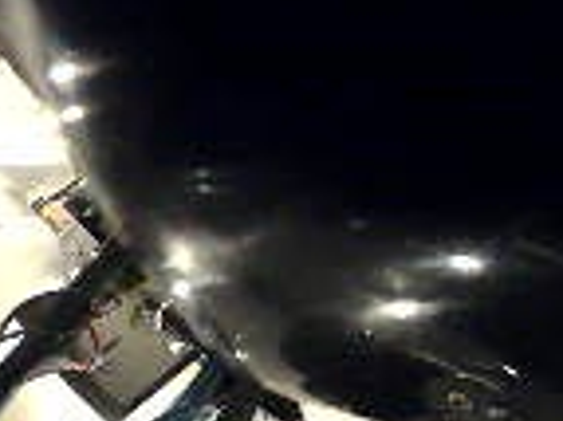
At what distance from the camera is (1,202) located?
0.23 meters

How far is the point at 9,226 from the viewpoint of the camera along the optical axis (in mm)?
218

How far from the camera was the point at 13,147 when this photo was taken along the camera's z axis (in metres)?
0.25

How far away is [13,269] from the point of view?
20.9 centimetres

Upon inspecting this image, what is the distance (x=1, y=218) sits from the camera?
220 mm

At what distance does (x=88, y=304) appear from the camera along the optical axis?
26.9cm

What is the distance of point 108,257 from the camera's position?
0.30 metres

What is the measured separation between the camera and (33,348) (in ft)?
0.71
